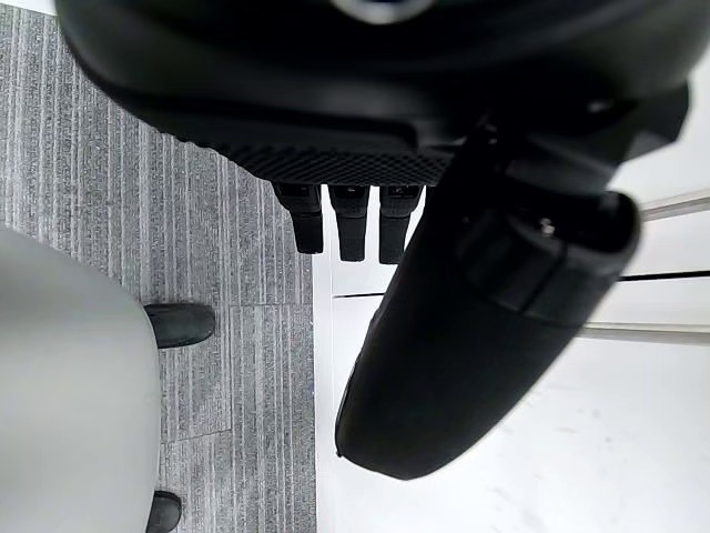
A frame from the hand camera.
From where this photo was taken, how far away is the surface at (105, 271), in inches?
roughly 19.5 inches
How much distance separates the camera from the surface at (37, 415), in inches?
roughly 3.1 inches
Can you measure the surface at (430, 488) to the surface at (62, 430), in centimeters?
roughly 34.3 centimeters
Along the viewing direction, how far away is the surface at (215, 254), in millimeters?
roughly 568 millimeters
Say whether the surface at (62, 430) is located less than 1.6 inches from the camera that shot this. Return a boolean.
false
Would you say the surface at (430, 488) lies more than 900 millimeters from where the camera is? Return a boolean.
false
